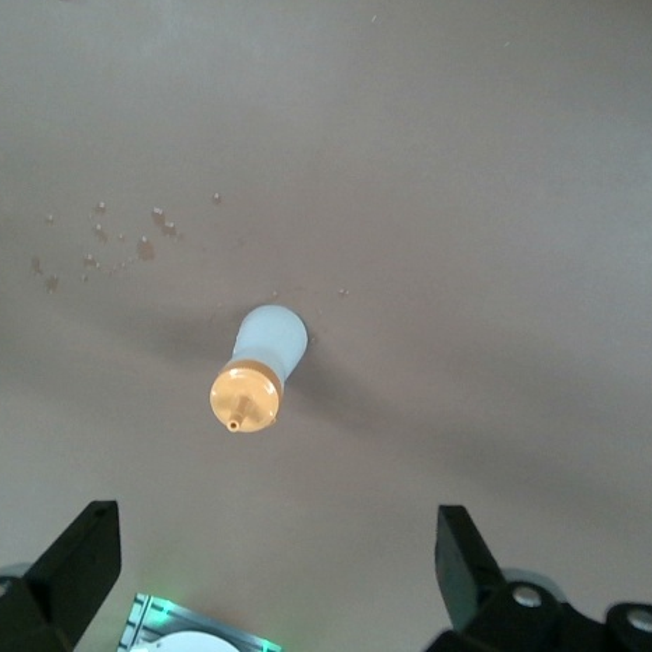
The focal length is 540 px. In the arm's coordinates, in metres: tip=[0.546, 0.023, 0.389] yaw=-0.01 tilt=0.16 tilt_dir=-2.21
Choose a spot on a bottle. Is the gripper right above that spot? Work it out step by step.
Bottle: pixel (273, 337)
Spot straight below the gripper: (340, 283)
Gap right in the picture: about -0.058 m
Gap up in the picture: about -0.038 m
Picture right, in the arm's axes = (cos(yaw), sin(yaw)) = (cos(-0.01), sin(-0.01)) = (1.000, -0.010)
Picture up, in the arm's axes = (-sin(yaw), cos(yaw)) = (0.010, 1.000)
Move = gap right * picture right + gap up * picture up = -0.058 * (1.000, -0.010) + (-0.038) * (0.010, 1.000) = (-0.058, -0.037) m
New position = tip + move = (0.546, 0.023) + (-0.058, -0.037) = (0.488, -0.014) m
Distance to move = sqrt((-0.058)^2 + (-0.037)^2) = 0.069 m
Lined up (within 0.02 m)? 0.069 >= 0.02, so no
